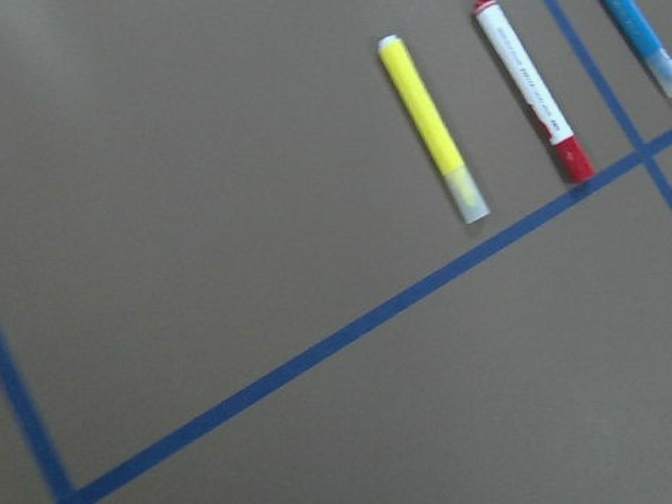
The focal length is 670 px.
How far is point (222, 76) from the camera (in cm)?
39.7
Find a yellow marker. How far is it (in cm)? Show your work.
Position in the image: (395, 58)
Edges: (386, 39), (478, 218)
Size in the image = √((478 − 386)² + (218 − 39)²) = 201 px
Physical size ≈ 12.8 cm
Distance = focal length × physical size / size in the image = 670 × 12.8 / 201 = 42.7 cm
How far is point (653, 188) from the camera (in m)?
0.461
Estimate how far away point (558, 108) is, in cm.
45.4
